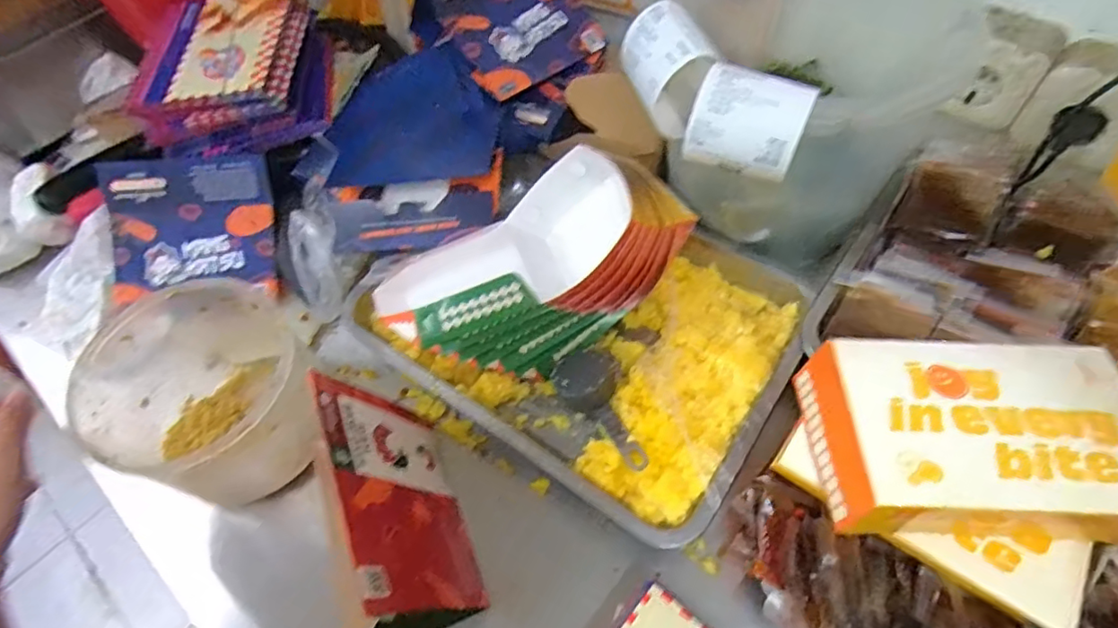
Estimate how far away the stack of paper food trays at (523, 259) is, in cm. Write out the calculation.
Endpoints: (423, 347), (659, 180)
True span: about 26.7 cm
Span in pixels = sqrt((659 - 423)^2 + (347 - 180)^2) = 289 px
Focal length: about 580 px
Depth = focal length * true span / span in pixels = 580 * 26.7 / 289 = 53.6 cm
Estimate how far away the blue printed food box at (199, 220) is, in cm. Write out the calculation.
Endpoints: (111, 234), (274, 220)
True span: about 17.4 cm
Span in pixels = sqrt((274 - 111)^2 + (234 - 220)^2) = 164 px
Depth = focal length * true span / span in pixels = 580 * 17.4 / 164 = 61.5 cm
